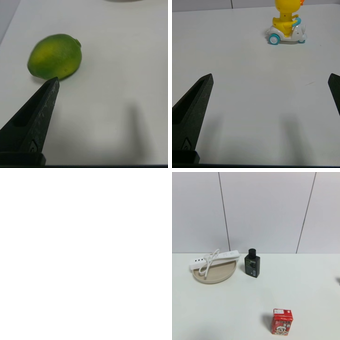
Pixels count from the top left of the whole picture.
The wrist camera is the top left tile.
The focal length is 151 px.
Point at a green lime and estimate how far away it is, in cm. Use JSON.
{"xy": [55, 56], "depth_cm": 21.5}
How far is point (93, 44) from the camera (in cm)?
28.0
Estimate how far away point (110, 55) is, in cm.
25.7
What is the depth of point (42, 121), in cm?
8.5
